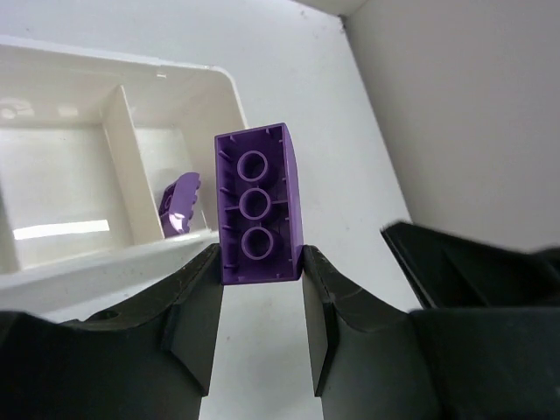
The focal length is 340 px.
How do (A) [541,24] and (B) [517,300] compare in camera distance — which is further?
(A) [541,24]

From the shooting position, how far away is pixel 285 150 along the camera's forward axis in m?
0.138

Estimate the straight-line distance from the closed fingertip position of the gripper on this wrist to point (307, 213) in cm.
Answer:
30.2

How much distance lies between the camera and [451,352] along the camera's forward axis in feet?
0.104

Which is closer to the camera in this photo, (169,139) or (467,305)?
(467,305)

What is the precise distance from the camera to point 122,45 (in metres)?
0.347

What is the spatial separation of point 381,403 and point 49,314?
27.8 cm

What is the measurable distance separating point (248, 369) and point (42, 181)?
248mm

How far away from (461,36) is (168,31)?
1.489 ft

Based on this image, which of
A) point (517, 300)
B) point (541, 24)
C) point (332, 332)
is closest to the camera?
point (332, 332)

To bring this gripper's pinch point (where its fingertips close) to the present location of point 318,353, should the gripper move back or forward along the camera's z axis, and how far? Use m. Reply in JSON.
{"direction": "back", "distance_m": 0.054}

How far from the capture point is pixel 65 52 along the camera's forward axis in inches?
8.46

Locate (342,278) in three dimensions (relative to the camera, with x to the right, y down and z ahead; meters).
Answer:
(0.018, 0.019, 0.103)

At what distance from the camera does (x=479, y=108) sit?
1.775 ft

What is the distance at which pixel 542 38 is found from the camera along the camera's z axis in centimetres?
47.0

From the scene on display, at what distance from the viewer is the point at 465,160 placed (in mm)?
568

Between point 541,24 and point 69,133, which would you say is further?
point 541,24

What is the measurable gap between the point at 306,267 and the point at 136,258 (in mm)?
222

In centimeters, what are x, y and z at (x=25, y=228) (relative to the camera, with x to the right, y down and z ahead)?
(-19.0, 1.0, 25.1)

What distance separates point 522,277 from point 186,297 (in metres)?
0.191

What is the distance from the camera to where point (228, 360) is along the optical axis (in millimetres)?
327

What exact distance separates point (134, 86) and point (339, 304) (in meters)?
0.259

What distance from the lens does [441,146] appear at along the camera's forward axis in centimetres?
59.3

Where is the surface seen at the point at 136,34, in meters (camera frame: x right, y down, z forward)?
(-0.155, -0.192, 0.361)

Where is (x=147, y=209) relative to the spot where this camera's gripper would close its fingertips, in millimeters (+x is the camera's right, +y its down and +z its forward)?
(-97, -20, 111)

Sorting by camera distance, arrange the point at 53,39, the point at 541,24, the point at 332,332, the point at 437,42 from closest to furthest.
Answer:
the point at 332,332, the point at 53,39, the point at 541,24, the point at 437,42

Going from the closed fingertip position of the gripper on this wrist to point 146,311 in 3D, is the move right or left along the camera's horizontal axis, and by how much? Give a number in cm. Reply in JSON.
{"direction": "left", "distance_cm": 2.5}
